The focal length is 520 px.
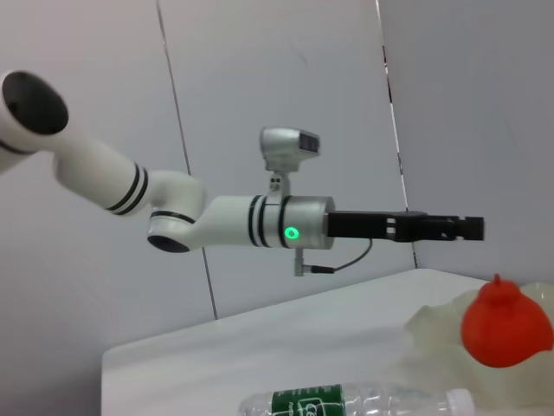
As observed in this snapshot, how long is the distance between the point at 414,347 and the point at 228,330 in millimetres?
318

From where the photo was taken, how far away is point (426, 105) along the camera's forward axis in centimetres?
92.7

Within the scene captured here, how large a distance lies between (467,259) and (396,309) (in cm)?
20.3

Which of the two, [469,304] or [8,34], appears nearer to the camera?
[469,304]

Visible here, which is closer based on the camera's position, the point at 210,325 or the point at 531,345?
the point at 531,345

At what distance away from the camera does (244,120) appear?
91.2 centimetres

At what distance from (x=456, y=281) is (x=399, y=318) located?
0.640 feet

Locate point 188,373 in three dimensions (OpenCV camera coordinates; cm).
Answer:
(-12.0, 20.9, 67.1)

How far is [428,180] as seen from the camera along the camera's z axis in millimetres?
960

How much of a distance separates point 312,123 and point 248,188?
0.171 m

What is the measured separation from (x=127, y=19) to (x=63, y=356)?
0.542 meters

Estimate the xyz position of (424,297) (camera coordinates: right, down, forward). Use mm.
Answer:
(221, 138, 822)

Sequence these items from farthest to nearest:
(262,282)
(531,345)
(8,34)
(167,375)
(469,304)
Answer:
(262,282), (8,34), (167,375), (469,304), (531,345)

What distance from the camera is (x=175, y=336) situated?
845mm

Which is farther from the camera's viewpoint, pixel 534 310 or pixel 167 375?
pixel 167 375

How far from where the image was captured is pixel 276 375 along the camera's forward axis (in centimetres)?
61.3

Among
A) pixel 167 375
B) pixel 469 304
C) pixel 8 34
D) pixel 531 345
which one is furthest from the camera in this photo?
pixel 8 34

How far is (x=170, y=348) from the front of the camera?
0.785 metres

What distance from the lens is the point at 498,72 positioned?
774 millimetres

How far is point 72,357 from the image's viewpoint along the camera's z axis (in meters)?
0.836

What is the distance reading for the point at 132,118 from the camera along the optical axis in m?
0.851

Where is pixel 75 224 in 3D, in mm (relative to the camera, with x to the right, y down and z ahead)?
(-327, 25, 833)

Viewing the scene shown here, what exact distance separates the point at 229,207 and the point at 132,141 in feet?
1.126
